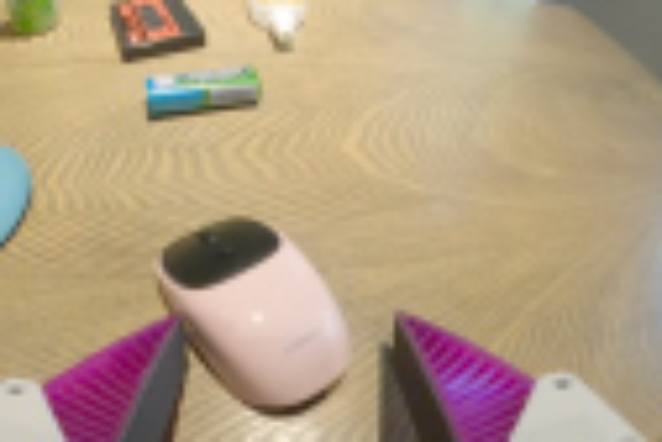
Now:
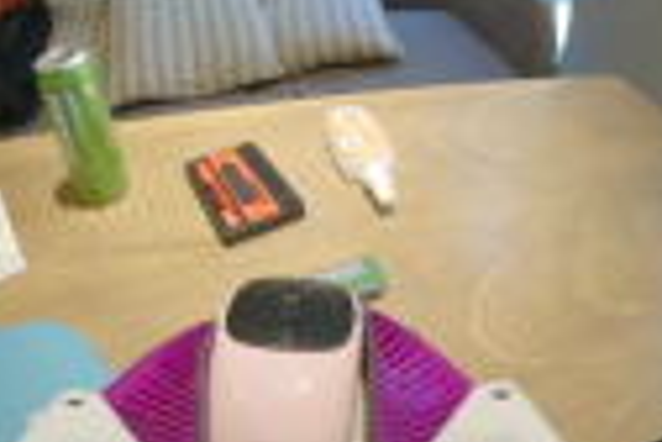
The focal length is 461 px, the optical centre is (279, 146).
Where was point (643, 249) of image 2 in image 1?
[565, 127]
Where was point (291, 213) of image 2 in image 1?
[191, 37]
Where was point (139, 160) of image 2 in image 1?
[73, 6]
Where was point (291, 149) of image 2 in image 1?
[212, 5]
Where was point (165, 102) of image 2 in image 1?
hidden
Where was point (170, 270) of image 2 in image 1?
[70, 77]
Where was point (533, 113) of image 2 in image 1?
[465, 9]
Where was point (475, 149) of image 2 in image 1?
[393, 22]
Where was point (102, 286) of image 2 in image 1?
[8, 88]
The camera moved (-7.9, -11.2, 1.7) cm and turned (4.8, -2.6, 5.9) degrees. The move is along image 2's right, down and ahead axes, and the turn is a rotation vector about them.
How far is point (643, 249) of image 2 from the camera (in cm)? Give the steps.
In image 1: (565, 127)
Lens distortion: too large to triangulate
Depth by eye ≈ 32.2 cm
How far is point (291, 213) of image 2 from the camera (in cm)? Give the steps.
In image 1: (191, 37)
Lens distortion: small
Without the rotation = (191, 37) rotated by (-4.8, 2.6, -5.9) degrees = (205, 86)
Disparity in y = 86 − 213 = -127 px
Pixels from centre = 86 − 146 = -60 px
Depth = (focal length × move down − pixels from centre × move ahead) / disparity = (461 × (-11.2) − (-60) × 1.7) / (-127) = (-5163.2 − (-102)) / (-127) = -5061.2 / (-127) = 39.9 cm
